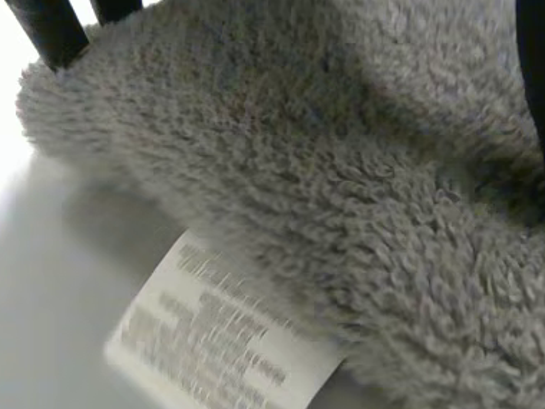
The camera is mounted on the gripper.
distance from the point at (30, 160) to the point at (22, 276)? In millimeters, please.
93
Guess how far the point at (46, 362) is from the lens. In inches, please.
9.7
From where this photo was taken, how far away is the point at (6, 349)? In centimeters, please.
25.1
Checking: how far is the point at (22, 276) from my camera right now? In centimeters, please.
28.1
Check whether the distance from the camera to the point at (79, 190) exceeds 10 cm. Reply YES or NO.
YES
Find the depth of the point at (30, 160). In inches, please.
13.6
